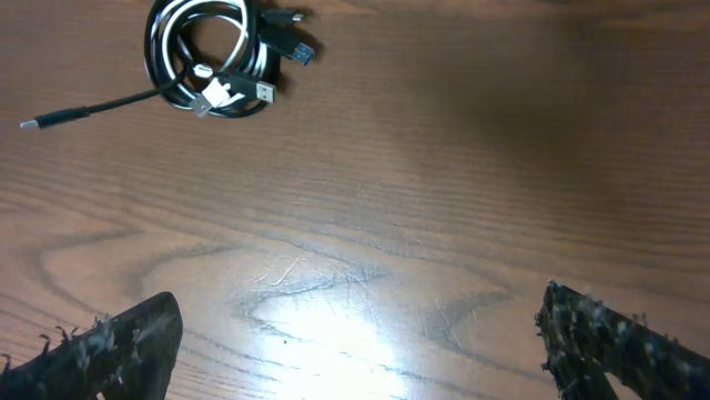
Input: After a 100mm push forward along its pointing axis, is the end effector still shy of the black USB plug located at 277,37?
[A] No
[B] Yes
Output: B
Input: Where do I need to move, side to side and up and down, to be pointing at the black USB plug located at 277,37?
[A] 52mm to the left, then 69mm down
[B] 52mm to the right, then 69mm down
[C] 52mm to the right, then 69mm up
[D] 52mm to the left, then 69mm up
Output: D
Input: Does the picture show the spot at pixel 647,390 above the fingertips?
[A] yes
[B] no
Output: B
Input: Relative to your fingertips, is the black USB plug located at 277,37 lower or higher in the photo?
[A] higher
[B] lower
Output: A
